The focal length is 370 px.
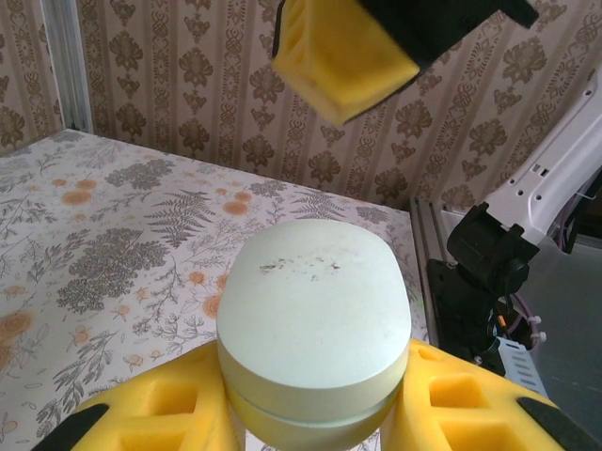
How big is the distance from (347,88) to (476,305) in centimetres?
42.5

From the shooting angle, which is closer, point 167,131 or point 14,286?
point 14,286

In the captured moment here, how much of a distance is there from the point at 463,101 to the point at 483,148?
10.1 cm

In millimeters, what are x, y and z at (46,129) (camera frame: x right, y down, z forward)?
(-517, -195, 727)

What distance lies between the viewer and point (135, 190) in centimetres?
59.6

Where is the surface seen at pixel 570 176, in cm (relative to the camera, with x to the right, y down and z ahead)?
(27.0, -5.1, 36.7)

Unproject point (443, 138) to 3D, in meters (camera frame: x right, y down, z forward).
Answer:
(0.262, -0.165, 0.687)

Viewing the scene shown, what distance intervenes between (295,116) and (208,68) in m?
0.188

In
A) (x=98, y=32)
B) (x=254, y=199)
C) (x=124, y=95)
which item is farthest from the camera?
(x=124, y=95)

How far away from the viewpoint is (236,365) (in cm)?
6.2

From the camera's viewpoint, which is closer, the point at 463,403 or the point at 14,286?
the point at 463,403

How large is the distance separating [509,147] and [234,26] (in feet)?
1.794

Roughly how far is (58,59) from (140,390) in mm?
853

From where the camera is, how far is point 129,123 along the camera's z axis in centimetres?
78.2

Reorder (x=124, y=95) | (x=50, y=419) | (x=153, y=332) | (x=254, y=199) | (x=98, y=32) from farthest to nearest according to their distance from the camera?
(x=124, y=95) > (x=98, y=32) > (x=254, y=199) > (x=153, y=332) > (x=50, y=419)

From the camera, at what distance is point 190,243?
513 mm

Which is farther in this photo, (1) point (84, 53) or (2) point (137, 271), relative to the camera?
(1) point (84, 53)

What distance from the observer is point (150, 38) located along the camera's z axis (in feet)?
2.233

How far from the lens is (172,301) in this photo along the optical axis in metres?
0.424

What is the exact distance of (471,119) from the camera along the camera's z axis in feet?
2.171

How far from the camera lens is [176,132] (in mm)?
772

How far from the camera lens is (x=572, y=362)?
46.3 centimetres

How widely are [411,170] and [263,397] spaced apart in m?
0.718
